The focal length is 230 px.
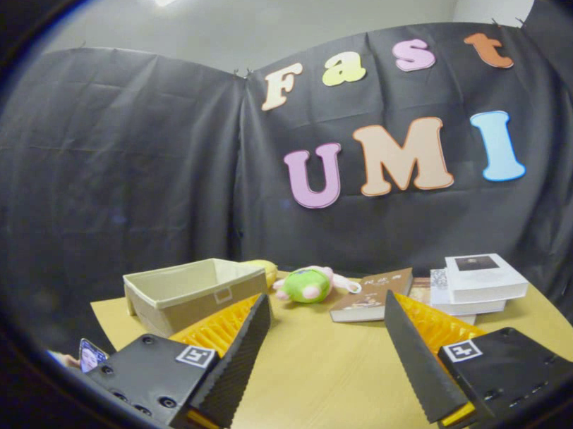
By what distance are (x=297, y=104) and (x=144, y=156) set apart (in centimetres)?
85.8

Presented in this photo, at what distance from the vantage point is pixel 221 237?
1.263 m

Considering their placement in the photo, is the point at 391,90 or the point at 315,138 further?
the point at 315,138

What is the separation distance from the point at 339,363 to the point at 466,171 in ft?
2.699

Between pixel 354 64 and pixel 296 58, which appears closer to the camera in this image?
pixel 354 64

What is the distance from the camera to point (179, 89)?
1.072 m

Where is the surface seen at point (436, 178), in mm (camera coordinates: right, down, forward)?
(558, -156, 730)

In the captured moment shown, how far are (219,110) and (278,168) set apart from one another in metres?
0.628

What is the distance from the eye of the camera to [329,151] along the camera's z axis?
1.021 m

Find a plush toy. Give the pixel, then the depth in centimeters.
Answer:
(308, 286), 56.5 centimeters

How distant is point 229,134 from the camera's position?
134.8cm

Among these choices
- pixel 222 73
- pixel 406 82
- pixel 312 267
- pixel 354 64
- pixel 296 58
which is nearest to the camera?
pixel 312 267

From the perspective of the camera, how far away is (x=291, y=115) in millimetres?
1160

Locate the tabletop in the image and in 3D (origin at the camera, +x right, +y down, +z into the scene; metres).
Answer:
[323, 375], at (0.045, 0.315, 0.297)

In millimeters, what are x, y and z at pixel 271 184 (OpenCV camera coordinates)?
(-85, -187, 1248)

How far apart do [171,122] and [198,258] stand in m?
0.841

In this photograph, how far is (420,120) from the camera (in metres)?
0.742

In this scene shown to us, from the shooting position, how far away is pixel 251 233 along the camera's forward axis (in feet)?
4.259

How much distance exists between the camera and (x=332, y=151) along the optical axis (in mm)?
1014

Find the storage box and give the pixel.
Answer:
[192,292]
